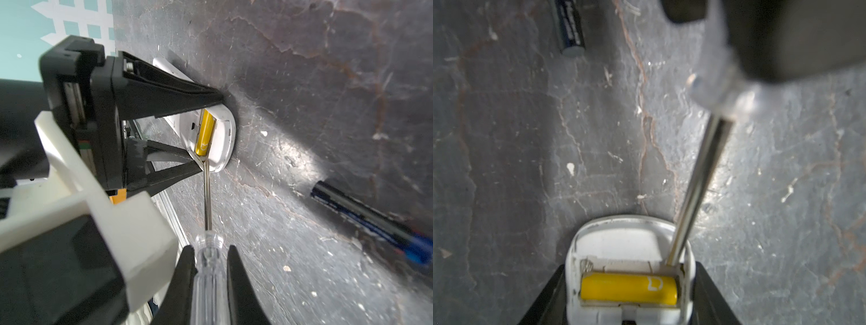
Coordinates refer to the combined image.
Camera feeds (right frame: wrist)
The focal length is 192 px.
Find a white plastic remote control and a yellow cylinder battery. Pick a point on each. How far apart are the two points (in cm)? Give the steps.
White plastic remote control: at (619, 241), depth ≈ 7.9 cm
Yellow cylinder battery: at (628, 289), depth ≈ 8.2 cm
Gap in the image plane ≈ 2.1 cm
Depth gap = 8.2 − 7.9 = 0.3 cm
Distance = √(gap in the image plane² + depth gap²) = √(2.1² + 0.3²) = 2.1 cm
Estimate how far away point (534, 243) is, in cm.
9.5
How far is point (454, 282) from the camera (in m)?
0.10
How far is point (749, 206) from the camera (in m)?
0.09
